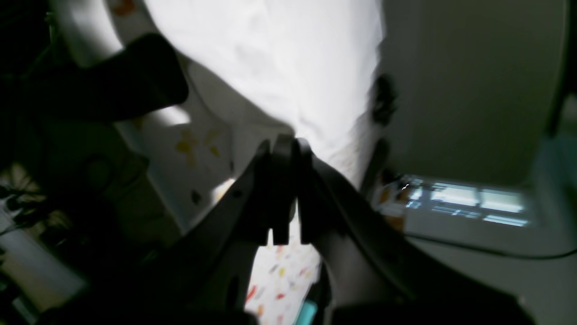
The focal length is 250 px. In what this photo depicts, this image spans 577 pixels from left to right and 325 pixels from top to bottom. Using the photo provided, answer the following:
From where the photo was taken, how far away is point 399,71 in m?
0.80

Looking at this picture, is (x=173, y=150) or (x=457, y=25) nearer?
(x=173, y=150)

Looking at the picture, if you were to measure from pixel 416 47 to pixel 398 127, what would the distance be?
10.55 inches

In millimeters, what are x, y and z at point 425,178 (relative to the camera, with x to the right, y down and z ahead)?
(540, 59, 976)

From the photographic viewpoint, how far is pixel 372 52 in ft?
1.83

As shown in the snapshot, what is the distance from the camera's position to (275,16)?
0.20m

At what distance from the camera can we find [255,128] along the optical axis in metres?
0.19

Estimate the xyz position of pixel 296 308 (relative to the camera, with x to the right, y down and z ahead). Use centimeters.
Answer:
(1.0, 17.3, 29.5)

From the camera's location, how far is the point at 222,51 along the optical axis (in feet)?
0.49

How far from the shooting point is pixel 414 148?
0.92 metres

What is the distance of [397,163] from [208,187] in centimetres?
96.1

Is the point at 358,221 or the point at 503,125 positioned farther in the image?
the point at 503,125

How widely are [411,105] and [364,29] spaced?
0.46 m

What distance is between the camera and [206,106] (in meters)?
0.14

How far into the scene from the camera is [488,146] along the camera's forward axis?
0.82m

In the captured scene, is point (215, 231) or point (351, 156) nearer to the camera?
point (215, 231)

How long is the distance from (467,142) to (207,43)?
0.96 metres

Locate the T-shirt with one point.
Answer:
(271, 54)
